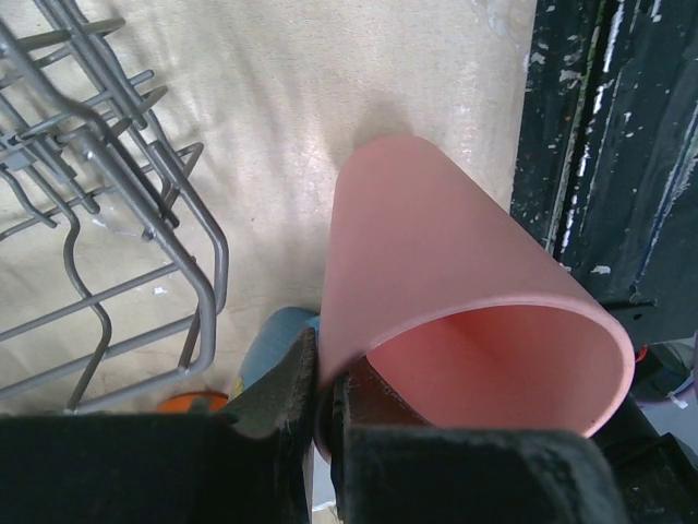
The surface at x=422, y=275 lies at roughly 10.1 cm from the camera.
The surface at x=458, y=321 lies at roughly 18.1 cm from the camera.
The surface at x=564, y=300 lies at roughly 9.0 cm from the camera.
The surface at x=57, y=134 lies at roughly 20.7 cm from the camera.
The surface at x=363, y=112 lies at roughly 21.9 cm from the camera.
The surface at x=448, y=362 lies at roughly 16.7 cm from the camera.
